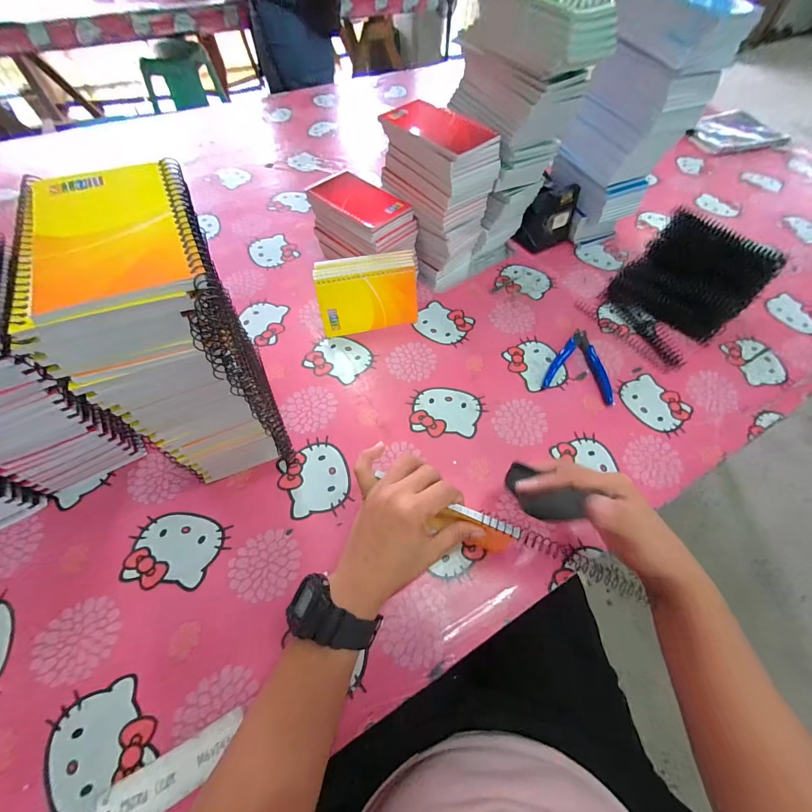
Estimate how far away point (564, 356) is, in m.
0.475
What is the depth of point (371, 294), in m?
0.474
